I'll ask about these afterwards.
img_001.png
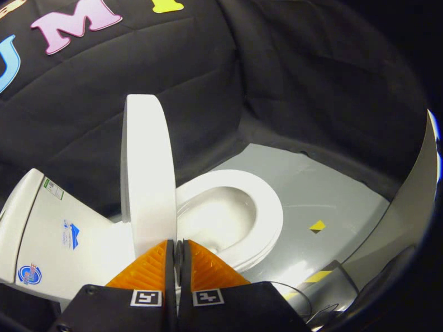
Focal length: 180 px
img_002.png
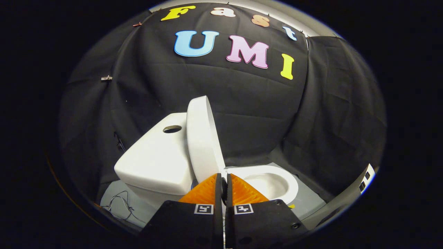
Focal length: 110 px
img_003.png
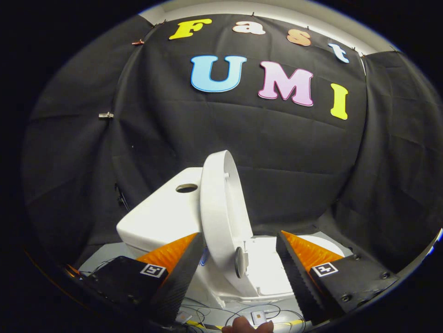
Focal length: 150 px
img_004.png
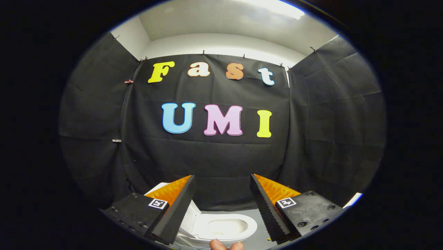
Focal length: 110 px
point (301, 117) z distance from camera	96.5cm.
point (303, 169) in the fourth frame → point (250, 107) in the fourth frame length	86.8cm.
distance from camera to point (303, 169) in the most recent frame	83.2cm.
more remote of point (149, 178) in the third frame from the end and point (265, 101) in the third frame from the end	Point (265, 101) in the third frame from the end.
